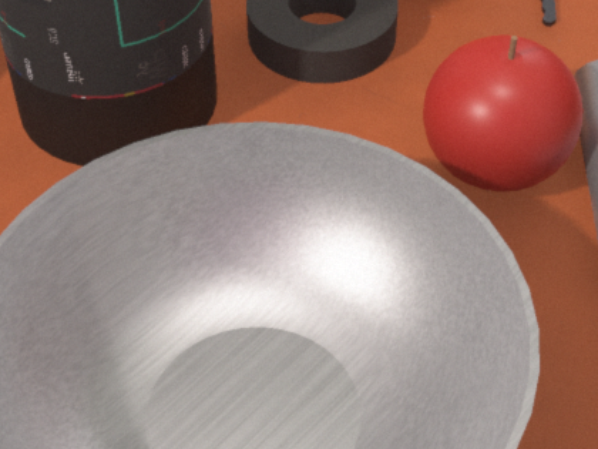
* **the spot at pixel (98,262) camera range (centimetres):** 43.6
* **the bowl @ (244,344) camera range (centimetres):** 43.9
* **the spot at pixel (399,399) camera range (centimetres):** 41.9
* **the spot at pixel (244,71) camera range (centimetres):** 54.5
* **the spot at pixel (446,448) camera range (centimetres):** 39.2
